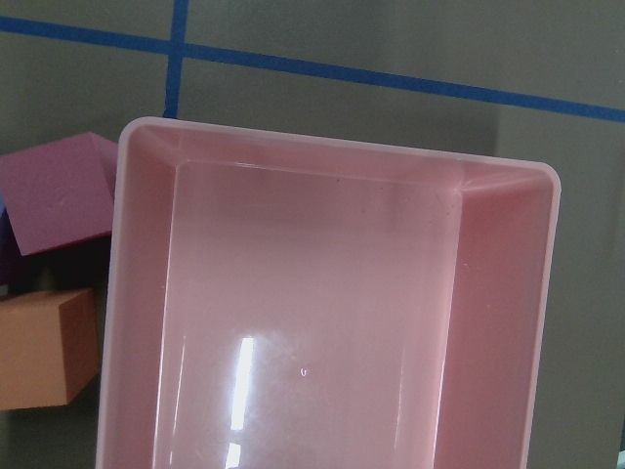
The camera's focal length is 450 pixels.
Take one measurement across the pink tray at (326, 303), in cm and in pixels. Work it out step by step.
Physical size: about 24.9 cm
Edge pixels: (109, 292), (541, 326)
Size in pixels = sqrt((541 - 109)^2 + (326 - 292)^2) = 433 px
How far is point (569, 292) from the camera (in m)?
0.382
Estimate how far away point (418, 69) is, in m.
0.352
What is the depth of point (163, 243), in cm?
31.9
